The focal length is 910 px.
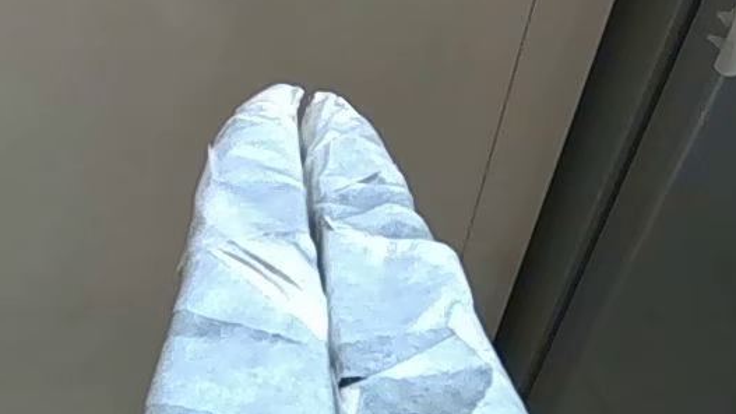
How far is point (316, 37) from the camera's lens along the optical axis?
66.2 centimetres

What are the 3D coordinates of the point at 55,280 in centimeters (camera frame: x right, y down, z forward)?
(-27.2, 6.4, 76.2)

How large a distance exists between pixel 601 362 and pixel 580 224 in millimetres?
163

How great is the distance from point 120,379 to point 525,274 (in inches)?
16.84

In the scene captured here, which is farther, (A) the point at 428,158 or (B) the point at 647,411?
(B) the point at 647,411

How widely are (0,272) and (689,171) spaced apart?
56.1cm

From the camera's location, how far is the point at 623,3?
29.96 inches

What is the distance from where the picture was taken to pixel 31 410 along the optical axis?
888 millimetres

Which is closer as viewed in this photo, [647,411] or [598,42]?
[598,42]

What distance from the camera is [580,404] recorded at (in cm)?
100.9

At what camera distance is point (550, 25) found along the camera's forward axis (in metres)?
0.731

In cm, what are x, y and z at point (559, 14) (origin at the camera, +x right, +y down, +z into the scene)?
(14.3, -14.8, 72.4)

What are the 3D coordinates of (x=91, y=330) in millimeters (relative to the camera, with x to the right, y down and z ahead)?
(-259, 116, 825)

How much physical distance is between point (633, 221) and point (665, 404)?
34.9cm

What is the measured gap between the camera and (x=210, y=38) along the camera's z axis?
633mm

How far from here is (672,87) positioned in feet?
2.409

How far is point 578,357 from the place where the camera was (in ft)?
3.071

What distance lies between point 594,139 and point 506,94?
10.7cm

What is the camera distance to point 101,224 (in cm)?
73.0

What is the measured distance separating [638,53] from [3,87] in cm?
48.9
